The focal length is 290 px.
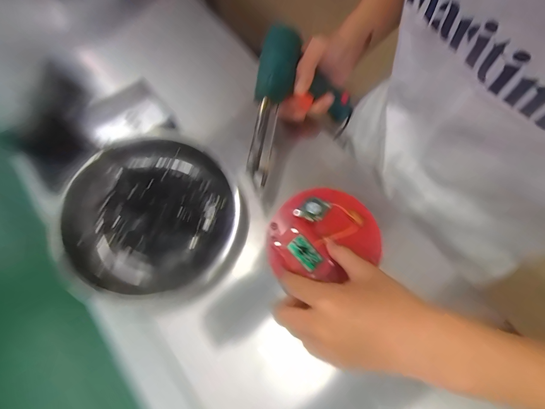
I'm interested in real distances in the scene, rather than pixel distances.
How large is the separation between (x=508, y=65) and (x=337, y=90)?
192mm

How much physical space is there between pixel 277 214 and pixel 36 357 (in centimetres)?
71.9

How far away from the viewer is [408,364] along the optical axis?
21.1cm

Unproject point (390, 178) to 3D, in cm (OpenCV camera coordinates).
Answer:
(16.9, -3.7, 41.9)

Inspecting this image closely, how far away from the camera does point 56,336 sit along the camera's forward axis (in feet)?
2.239

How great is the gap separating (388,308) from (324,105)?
24.9 cm

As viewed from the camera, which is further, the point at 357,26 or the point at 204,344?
the point at 204,344

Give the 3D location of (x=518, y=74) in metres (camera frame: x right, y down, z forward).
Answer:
(0.187, -0.098, 0.222)

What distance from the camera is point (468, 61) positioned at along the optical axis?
257 millimetres

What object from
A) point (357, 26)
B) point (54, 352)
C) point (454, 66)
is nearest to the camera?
point (454, 66)

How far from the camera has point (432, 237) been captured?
16.54 inches

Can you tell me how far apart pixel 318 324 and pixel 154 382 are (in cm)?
82.3

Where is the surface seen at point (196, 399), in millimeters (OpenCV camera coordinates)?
(-229, 588, 884)

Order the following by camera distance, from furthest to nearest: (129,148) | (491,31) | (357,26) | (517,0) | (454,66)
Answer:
1. (357,26)
2. (129,148)
3. (454,66)
4. (491,31)
5. (517,0)

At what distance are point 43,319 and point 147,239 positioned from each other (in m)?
0.538

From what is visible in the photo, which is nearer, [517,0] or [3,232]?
[517,0]

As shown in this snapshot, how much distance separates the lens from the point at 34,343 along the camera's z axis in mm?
655

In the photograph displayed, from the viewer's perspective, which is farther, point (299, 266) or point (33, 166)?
point (33, 166)

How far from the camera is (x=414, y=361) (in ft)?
0.691

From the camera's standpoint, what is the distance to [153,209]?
331 mm

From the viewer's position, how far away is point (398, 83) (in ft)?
1.169

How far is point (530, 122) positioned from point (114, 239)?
1.340ft

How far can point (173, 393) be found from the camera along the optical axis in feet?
2.824
